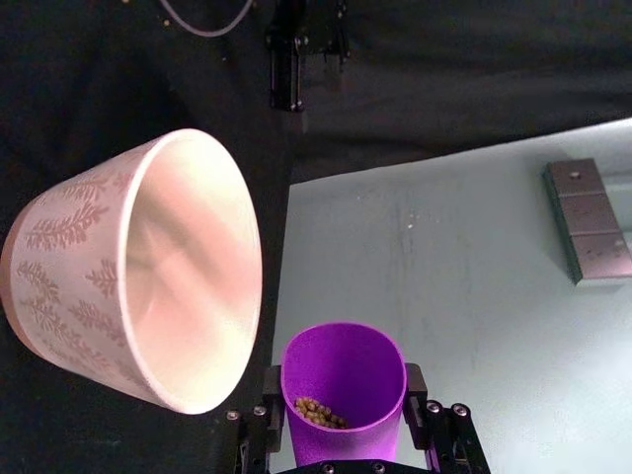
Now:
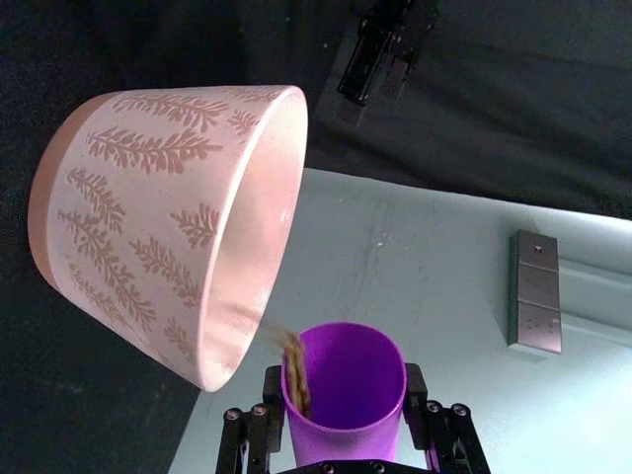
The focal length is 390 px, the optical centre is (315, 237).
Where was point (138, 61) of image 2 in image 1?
[67, 155]
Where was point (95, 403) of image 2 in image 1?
[142, 451]
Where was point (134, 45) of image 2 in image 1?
[58, 144]
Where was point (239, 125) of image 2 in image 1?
[120, 184]
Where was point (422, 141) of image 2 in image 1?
[416, 113]
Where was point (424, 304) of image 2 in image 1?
[472, 270]
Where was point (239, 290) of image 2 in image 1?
[228, 317]
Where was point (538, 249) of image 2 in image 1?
[576, 176]
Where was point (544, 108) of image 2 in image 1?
[526, 34]
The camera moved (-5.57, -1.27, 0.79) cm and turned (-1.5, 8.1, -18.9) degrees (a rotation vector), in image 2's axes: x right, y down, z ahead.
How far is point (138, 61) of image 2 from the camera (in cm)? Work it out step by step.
In image 1: (67, 155)
Lens distortion: small
Corrected for the turn = (67, 155) rotated by (1.5, -8.1, 18.9) degrees = (28, 41)
Shift in x = 28 - 138 = -110 px
Pixels from centre = 28 - 315 = -287 px
Depth = (focal length × move right - pixels from centre × move ahead) / shift = (390 × (-5.57) - (-287) × 0.79) / (-110) = (-2172.3 - (-226.73)) / (-110) = -1945.57 / (-110) = 17.7 cm
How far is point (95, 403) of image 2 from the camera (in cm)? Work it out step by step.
In image 1: (142, 451)
Lens distortion: small
Corrected for the turn = (142, 451) rotated by (1.5, -8.1, 18.9) degrees = (9, 375)
Shift in x = 9 - 95 = -86 px
Pixels from centre = 9 - 315 = -306 px
Depth = (focal length × move right - pixels from centre × move ahead) / shift = (390 × (-5.57) - (-306) × 0.79) / (-86) = (-2172.3 - (-241.74)) / (-86) = -1930.56 / (-86) = 22.4 cm
